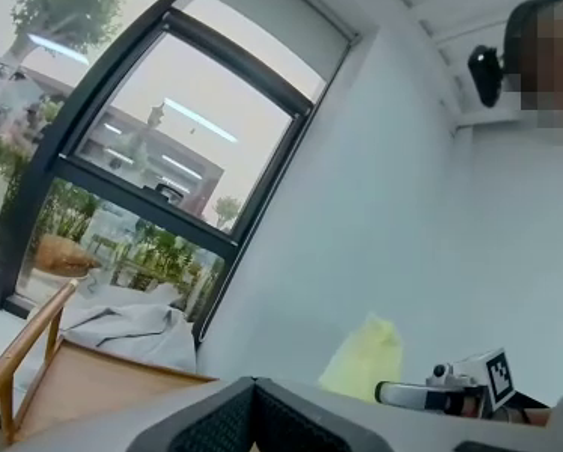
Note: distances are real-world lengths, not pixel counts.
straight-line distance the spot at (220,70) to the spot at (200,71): 4 in
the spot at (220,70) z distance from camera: 39 in
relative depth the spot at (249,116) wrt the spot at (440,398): 35 in
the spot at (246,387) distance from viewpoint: 3 in
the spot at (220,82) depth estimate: 39 in
